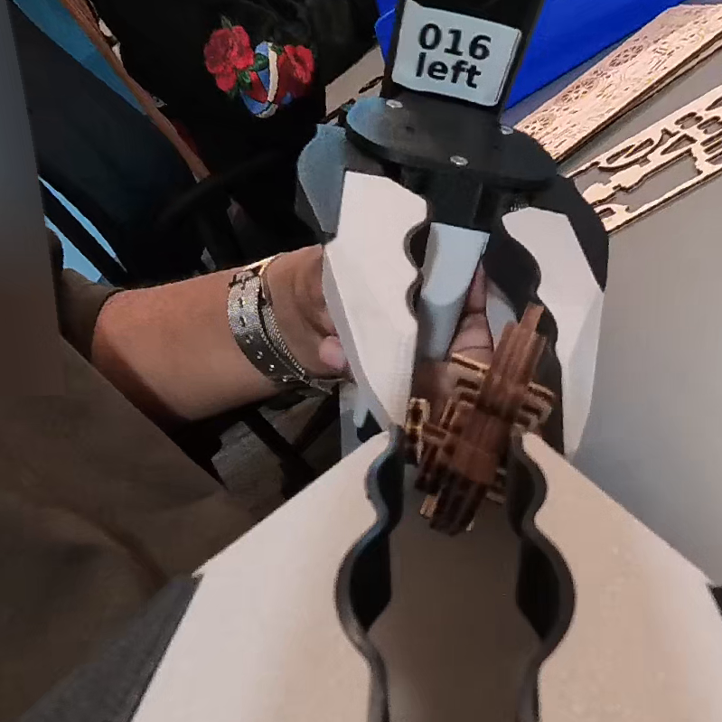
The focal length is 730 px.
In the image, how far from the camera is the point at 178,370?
15.60 inches

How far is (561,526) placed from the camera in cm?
9.9

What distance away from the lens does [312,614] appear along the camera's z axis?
0.280ft

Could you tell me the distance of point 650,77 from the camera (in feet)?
1.585

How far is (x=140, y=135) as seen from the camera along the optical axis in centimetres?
155.5

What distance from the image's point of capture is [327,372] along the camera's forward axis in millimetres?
356

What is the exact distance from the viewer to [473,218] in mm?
251

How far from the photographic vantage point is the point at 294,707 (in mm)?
72

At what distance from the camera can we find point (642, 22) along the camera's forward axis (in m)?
0.583
